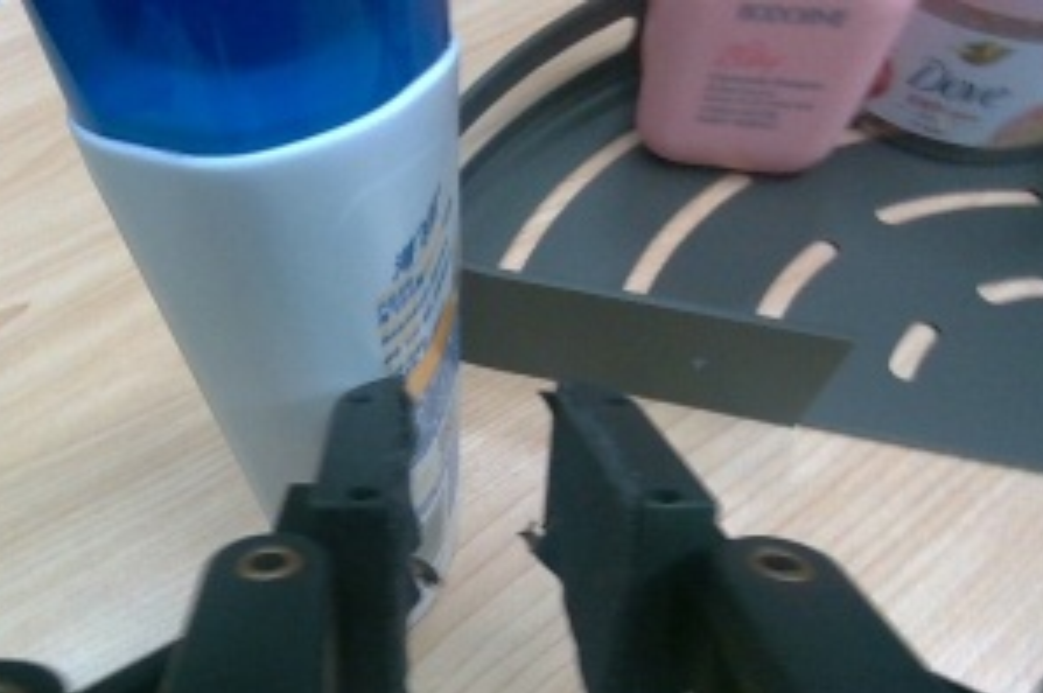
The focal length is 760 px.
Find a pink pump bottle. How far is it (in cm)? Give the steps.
Location: (768, 78)
Endpoints: (642, 87), (873, 87)
Apparent size = 873 − 642 = 231 px
True size ≈ 6.9 cm
Distance from the camera = focal length × true size / apparent size = 760 × 6.9 / 231 = 22.7 cm
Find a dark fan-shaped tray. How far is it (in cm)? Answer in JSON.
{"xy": [999, 390], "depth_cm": 21.7}
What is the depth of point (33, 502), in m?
0.22
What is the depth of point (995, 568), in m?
0.19
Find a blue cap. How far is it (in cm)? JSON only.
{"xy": [257, 71], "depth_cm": 8.1}
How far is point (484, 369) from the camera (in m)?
0.23
